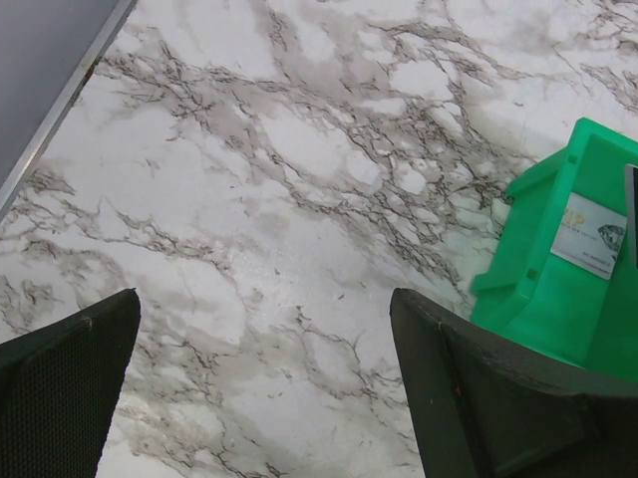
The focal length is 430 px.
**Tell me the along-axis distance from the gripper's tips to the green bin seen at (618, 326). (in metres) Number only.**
0.081

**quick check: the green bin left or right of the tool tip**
right

